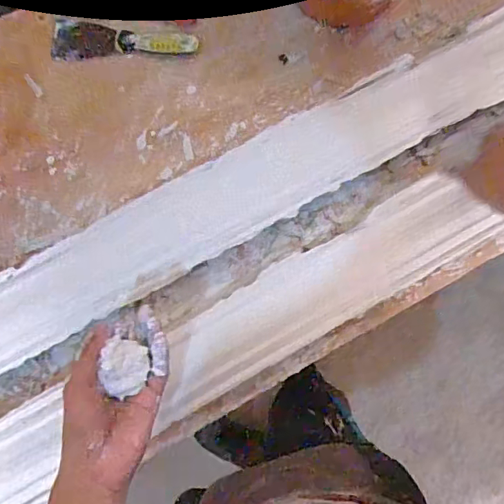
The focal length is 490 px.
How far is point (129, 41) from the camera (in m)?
0.65
